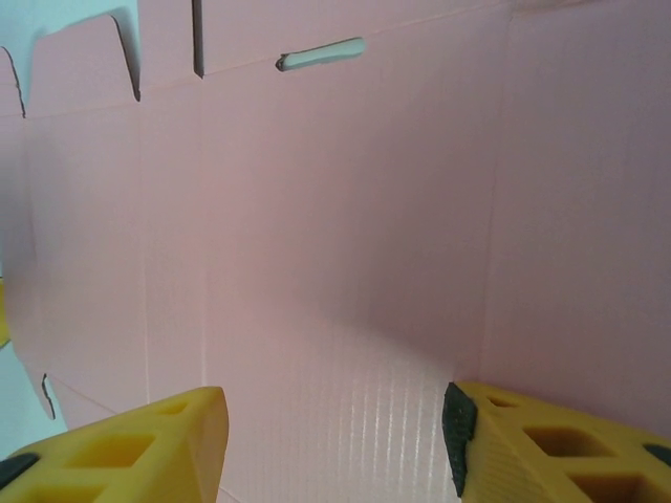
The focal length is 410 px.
How far into the scene is the spot at (x=76, y=166), counting from the camera (centimetres)? No need to be exact. -> Around 20 centimetres.
What's the straight distance from the spot at (x=411, y=134) over to the spot at (x=201, y=361) (centimetres)? No need to be exact. -> Around 11 centimetres.
Not the pixel distance, the real one: how far is the spot at (x=325, y=336) from the spot at (x=517, y=415) (centimetres)? No need to be exact. -> Around 5 centimetres.
The spot at (x=411, y=134) — depth (centimetres)? No need to be exact. -> Around 9 centimetres.
How much distance separates the camera from the spot at (x=360, y=144) (centimetres)? No need to be exact. -> Around 10 centimetres.
How much farther than the spot at (x=420, y=362) is the spot at (x=201, y=361) from the camera (centimetres)? No need to be exact. -> Around 5 centimetres.
For this image, determine the depth of the spot at (x=325, y=336). Measure in centimetres. No need to be exact. -> Around 11 centimetres.
